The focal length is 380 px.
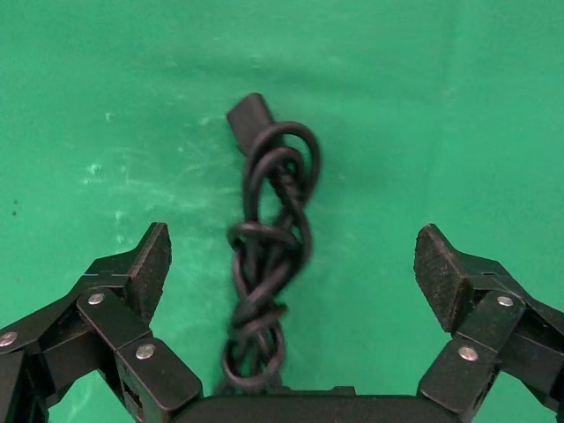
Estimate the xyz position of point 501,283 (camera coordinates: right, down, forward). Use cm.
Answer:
(6.7, 2.2, 11.8)

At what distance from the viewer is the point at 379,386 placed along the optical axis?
0.243 metres

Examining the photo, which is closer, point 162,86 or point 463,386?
point 463,386

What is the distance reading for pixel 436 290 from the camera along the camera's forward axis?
139 millimetres

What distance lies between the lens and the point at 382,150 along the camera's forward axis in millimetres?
227

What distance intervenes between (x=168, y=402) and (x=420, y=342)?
0.680 feet

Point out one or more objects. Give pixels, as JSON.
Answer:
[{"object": "power cord", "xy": [272, 219]}]

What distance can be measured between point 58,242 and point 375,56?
0.211 metres

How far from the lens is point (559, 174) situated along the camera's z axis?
0.238 m

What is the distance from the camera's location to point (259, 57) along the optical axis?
216 millimetres

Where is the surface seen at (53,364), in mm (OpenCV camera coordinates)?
(-58, 39, 94)

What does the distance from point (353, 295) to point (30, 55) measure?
228 millimetres

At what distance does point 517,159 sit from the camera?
0.234 m

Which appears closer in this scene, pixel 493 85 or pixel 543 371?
pixel 543 371

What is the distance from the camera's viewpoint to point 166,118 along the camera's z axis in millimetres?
215

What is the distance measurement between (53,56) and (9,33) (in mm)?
24

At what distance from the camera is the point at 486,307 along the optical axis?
0.102 meters
